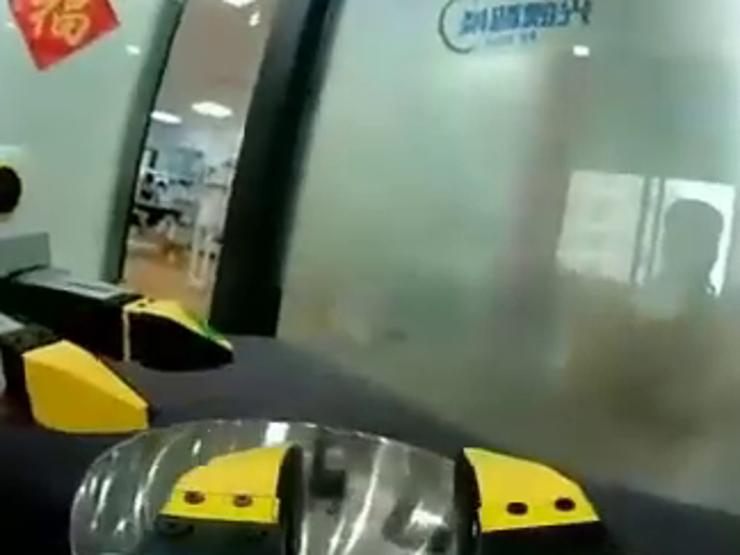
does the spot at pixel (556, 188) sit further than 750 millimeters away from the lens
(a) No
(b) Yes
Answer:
a
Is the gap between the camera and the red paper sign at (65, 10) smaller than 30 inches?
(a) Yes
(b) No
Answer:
b
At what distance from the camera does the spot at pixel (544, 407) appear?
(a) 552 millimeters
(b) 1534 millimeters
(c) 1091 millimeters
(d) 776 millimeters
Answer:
a
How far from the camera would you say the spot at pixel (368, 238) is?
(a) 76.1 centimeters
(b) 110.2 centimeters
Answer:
a
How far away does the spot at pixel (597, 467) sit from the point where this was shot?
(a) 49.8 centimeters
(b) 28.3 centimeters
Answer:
a
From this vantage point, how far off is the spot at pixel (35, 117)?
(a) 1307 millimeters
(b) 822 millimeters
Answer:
a
